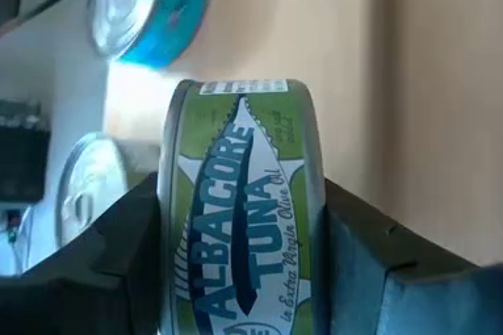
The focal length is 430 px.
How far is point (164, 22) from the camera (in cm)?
22.7
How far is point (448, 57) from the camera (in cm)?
17.8
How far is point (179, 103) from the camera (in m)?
0.093
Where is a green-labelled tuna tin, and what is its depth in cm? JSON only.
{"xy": [240, 180], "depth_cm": 8.2}
